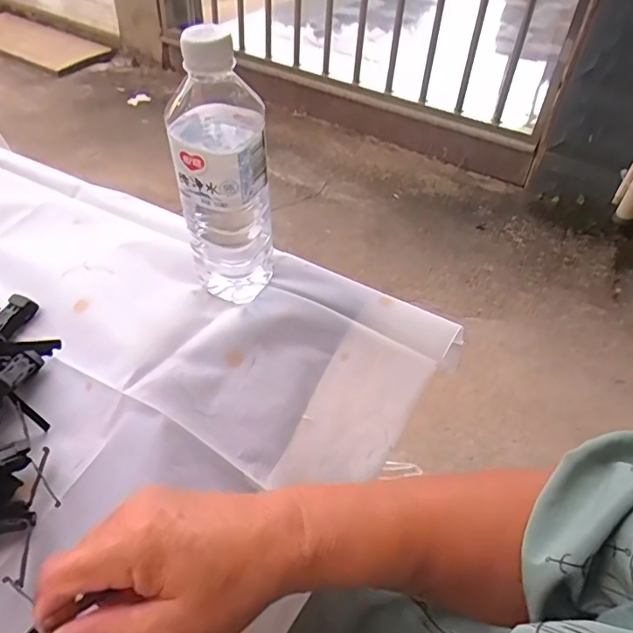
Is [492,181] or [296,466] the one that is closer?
[296,466]

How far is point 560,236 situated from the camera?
1.446 m

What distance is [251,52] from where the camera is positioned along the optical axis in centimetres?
193.5

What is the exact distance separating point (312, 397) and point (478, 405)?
717mm

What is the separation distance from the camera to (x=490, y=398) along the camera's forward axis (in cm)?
105.1

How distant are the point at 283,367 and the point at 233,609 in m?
0.206

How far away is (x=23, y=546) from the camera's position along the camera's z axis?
1.047 ft

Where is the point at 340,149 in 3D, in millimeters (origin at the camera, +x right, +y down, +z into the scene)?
(77, -532, 1724)

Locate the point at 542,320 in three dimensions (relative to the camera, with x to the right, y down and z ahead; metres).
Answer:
(0.523, 0.009, 1.247)

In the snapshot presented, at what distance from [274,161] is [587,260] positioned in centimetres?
95.2

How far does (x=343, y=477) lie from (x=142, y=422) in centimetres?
14.3

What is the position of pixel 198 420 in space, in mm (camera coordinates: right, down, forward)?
(-84, 74, 380)

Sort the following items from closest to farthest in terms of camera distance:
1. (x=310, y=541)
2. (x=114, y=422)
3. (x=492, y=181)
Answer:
(x=310, y=541) < (x=114, y=422) < (x=492, y=181)

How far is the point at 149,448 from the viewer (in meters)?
0.356

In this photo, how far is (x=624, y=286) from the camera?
1.287m

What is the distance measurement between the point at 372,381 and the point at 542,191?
53.08 inches

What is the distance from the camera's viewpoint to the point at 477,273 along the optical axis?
4.390ft

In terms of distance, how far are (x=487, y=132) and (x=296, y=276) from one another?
129.5cm

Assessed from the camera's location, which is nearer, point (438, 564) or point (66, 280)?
point (438, 564)

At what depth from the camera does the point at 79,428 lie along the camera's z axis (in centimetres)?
37.6

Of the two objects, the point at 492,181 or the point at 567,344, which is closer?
the point at 567,344

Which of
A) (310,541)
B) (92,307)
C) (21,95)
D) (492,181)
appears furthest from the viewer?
(21,95)

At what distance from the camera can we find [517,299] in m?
1.282
